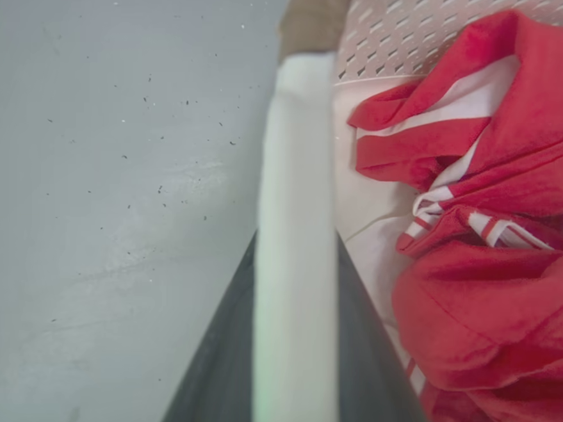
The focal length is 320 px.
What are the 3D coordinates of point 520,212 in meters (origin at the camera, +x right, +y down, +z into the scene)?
(0.138, 0.001, 0.171)

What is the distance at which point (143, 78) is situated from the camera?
8.67 inches

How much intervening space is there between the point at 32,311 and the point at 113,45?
0.19 meters

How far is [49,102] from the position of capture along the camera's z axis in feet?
0.72

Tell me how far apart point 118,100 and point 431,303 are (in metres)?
0.24

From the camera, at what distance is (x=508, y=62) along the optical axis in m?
0.15

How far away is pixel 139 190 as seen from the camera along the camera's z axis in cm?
22.7

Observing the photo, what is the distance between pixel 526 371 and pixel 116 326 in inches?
9.56

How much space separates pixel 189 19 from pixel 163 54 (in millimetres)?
30

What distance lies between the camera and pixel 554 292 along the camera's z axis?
13.3 cm

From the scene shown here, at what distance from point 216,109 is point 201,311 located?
5.60 inches

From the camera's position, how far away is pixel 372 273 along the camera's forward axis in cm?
21.5

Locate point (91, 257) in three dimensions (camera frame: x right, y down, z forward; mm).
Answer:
(-129, 32, 223)

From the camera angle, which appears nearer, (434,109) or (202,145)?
(434,109)

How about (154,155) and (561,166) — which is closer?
(561,166)

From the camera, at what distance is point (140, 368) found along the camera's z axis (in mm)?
228

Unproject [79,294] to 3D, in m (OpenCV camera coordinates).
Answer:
(-0.137, 0.057, 0.223)

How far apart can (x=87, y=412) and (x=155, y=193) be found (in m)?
0.16

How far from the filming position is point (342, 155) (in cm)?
22.4

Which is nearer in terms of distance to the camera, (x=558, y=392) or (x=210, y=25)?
(x=558, y=392)

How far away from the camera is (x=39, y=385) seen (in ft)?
0.74
